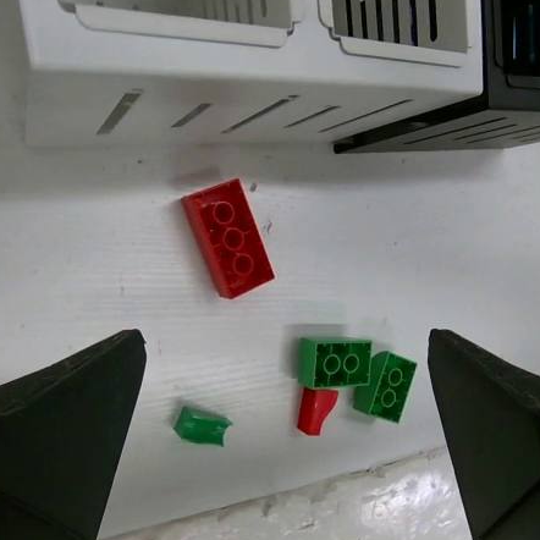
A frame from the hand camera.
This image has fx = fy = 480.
Give the distance from the end effector fingertips to the small red lego at column 220, row 216. Measure in mm.
146
The small green lego at column 384, row 397, left or right of the fingertips, and how much? Measure in mm.
right by 67
How far is the small green lego at column 384, row 397 in front of your fingers, counting only the direction they point? Measure in mm.
77
